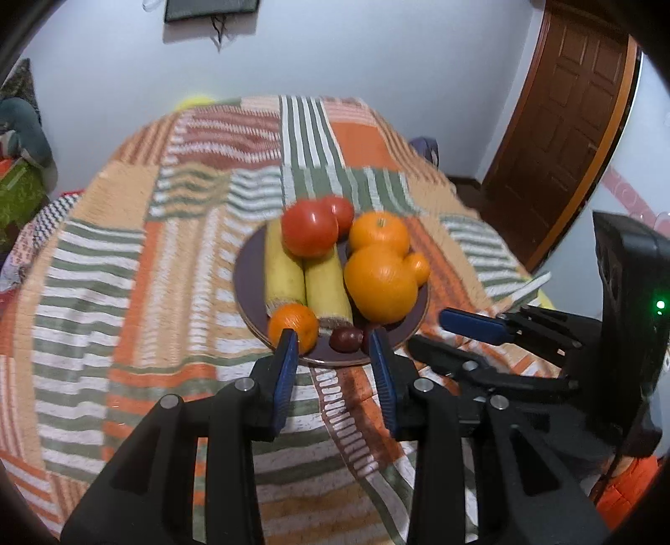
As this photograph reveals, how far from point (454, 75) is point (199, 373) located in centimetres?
184.4

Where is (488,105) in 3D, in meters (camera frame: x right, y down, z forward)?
(1.146, -1.247, 1.386)

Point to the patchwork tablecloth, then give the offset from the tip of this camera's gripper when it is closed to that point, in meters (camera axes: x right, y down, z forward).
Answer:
[147,273], offset (-0.210, -0.032, 0.099)

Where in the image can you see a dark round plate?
(247, 289)

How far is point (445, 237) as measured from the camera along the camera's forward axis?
0.334 m

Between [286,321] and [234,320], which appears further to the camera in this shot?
[234,320]

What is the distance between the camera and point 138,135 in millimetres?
302

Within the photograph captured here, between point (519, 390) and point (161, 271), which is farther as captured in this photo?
point (161, 271)

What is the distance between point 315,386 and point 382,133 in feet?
1.770

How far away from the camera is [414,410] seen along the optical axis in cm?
6.8

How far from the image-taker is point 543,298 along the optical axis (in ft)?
1.065

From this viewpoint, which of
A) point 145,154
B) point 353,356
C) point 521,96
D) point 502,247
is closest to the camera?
point 353,356

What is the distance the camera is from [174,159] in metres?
0.311

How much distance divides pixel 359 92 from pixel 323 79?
0.717 feet

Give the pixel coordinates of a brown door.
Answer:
[561, 126]

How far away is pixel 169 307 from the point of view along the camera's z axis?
0.678 feet

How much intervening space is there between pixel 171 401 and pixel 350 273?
162 millimetres

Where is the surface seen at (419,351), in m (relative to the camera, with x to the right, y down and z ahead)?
(0.051, 0.049, 0.147)

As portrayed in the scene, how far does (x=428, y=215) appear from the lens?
1.208 ft

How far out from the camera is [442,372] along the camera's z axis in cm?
12.7
